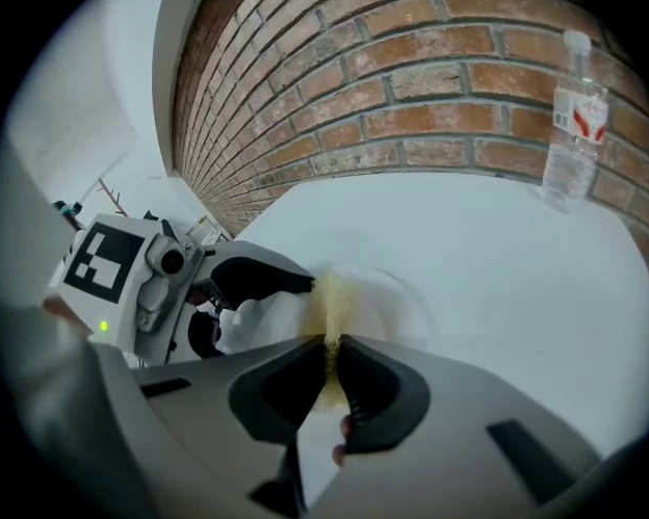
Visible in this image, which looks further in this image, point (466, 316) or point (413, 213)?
point (413, 213)

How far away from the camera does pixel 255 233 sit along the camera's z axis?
359 millimetres

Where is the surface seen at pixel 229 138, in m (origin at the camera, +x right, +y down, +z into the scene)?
(-0.388, -0.485, 0.491)

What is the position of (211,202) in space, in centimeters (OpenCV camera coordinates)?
(-118.1, -59.6, 140.1)

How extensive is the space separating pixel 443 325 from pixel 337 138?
385 mm

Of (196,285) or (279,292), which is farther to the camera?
(279,292)

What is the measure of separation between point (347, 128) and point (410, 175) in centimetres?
16.1

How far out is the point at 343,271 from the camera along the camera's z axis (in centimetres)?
17.4

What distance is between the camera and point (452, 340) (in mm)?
87

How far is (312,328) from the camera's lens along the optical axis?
13.4cm

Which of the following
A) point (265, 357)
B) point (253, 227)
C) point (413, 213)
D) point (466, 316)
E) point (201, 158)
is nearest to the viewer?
point (265, 357)

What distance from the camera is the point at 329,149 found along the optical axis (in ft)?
1.09

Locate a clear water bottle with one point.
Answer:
[572, 119]

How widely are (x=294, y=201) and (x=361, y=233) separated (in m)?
0.26

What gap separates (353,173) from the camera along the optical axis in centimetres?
35.0

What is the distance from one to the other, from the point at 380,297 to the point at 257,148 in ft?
1.97

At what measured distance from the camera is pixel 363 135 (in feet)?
0.87

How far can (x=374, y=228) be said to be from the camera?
7.92 inches
